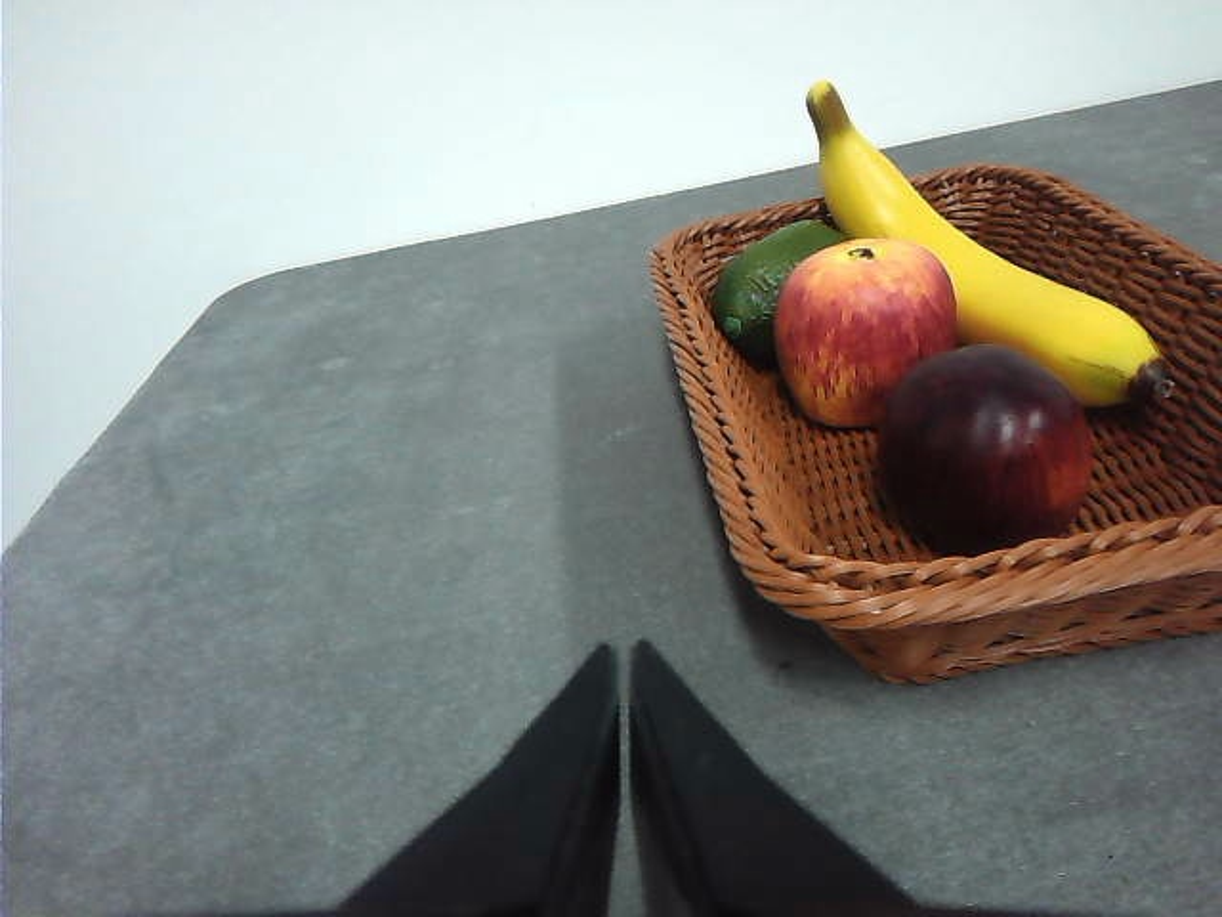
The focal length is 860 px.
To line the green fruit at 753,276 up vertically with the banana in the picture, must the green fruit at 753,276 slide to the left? No
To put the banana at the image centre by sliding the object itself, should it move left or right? Left
